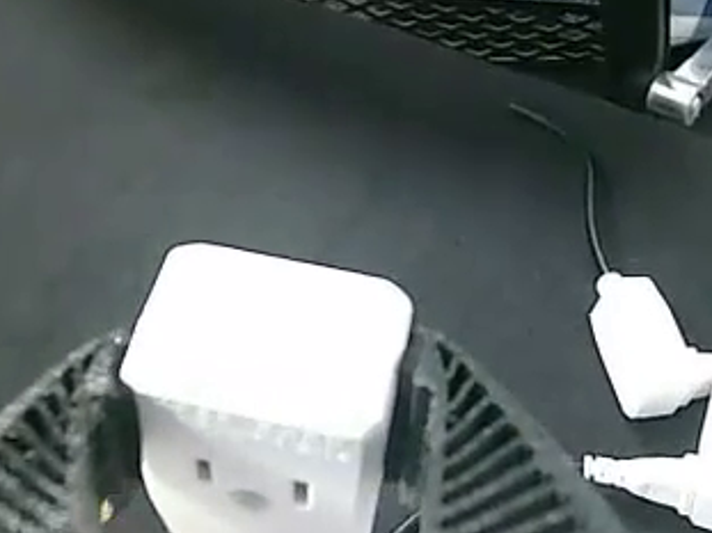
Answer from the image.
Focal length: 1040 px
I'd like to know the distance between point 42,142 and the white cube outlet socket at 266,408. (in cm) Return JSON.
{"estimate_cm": 43.6}
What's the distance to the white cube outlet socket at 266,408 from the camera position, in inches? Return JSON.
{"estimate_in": 4.5}
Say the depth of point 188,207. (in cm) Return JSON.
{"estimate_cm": 48.2}
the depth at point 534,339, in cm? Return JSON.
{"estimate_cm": 42.3}
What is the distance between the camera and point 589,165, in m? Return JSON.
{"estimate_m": 0.472}
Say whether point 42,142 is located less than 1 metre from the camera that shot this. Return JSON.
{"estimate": true}
